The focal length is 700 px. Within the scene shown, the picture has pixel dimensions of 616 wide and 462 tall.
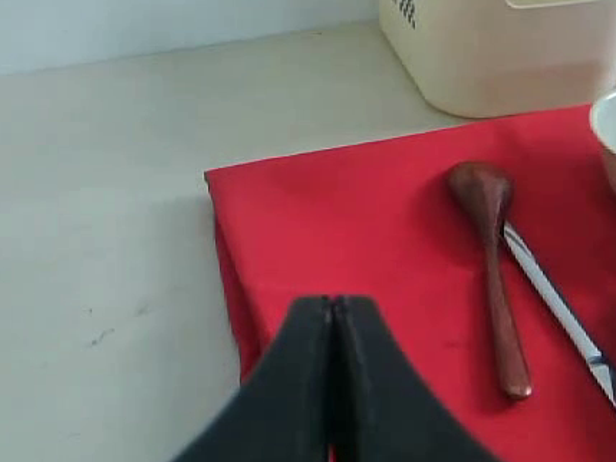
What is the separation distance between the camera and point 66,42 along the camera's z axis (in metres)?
0.634

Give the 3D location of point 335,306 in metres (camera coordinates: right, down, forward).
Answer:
(0.004, 0.012, 0.112)

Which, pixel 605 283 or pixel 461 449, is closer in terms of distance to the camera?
pixel 461 449

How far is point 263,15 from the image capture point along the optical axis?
0.665m

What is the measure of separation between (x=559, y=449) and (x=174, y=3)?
50.3 centimetres

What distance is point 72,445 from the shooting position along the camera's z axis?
32.3cm

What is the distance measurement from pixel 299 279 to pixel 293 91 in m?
0.244

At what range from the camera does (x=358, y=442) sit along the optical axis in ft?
0.260

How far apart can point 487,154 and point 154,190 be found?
224 millimetres

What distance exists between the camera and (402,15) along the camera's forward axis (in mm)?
566

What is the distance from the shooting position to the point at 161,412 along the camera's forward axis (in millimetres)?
333

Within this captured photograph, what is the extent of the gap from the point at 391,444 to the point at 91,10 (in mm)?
621

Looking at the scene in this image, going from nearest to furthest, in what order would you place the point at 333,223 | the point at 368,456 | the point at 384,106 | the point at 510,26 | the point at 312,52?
the point at 368,456 → the point at 333,223 → the point at 510,26 → the point at 384,106 → the point at 312,52

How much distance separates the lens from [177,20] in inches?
25.50

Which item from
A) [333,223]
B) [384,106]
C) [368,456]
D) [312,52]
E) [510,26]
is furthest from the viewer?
[312,52]

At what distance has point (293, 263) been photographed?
0.392 m

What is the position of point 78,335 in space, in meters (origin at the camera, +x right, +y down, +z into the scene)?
(-0.117, 0.052, 0.375)

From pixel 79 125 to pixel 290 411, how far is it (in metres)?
0.516

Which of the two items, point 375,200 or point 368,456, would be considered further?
point 375,200

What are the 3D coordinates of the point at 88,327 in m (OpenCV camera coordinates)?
(-0.113, 0.049, 0.379)

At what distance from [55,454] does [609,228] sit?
0.309 metres

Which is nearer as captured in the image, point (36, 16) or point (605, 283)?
point (605, 283)

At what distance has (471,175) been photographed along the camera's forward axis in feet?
1.415
